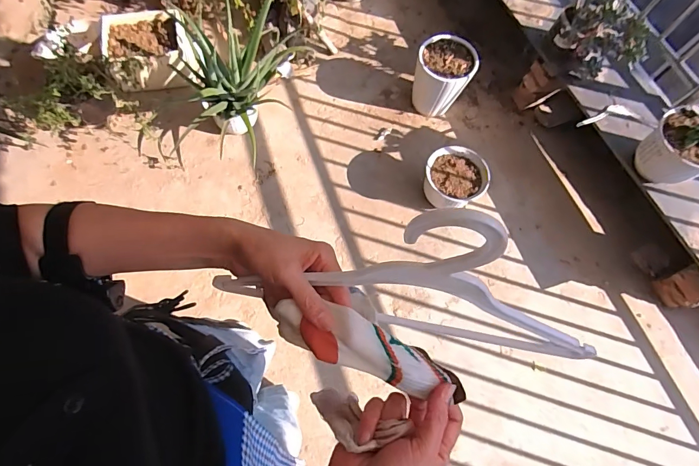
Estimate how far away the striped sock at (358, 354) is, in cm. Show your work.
Edge pixels: (271, 309), (461, 384)
Real size ≈ 17.9 cm
Size in the image = √((461 - 271)² + (384 - 309)²) = 204 px
Focal length ≈ 380 px
Depth = focal length · real size / size in the image = 380 · 17.9 / 204 = 33.3 cm
